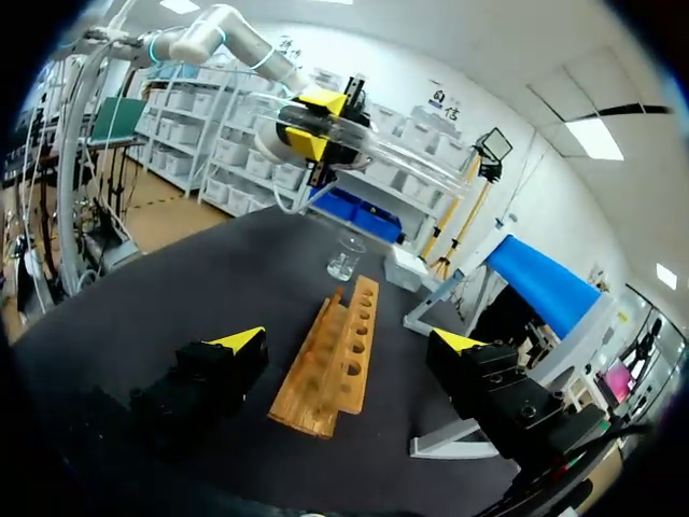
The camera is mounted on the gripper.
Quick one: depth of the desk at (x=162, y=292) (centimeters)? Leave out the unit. 24
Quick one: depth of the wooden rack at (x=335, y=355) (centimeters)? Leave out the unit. 19
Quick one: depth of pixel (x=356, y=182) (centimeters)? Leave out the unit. 235
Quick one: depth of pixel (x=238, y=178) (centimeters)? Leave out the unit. 224
